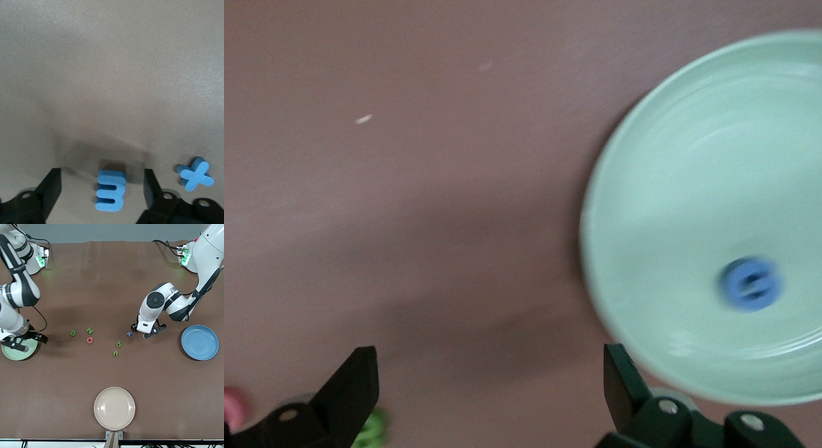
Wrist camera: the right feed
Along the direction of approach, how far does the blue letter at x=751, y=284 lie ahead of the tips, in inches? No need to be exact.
I'd say 2 inches.
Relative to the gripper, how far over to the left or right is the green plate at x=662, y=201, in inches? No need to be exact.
4 inches right.
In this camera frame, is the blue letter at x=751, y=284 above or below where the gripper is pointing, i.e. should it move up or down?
Camera frame says up.
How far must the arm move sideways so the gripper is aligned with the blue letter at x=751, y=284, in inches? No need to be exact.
6 inches right.
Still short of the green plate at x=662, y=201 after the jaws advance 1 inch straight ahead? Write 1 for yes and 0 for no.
1
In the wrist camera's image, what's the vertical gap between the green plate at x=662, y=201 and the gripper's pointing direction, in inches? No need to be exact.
Moving 2 inches up aligns it.
